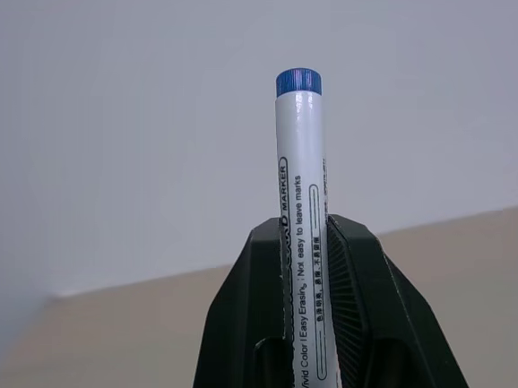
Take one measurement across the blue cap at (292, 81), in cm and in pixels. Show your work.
Real size ≈ 1.2 cm
Edge pixels: (276, 82), (321, 80)
Apparent size = sqrt((321 - 276)^2 + (82 - 80)^2) = 45 px
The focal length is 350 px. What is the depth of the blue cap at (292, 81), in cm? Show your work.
Depth = focal length * real size / apparent size = 350 * 1.2 / 45 = 9.3 cm
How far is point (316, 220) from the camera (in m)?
0.090
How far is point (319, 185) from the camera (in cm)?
9.2
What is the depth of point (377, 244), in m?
0.075
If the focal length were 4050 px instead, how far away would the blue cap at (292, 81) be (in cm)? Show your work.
Depth = focal length * real size / apparent size = 4050 * 1.2 / 45 = 108.0 cm
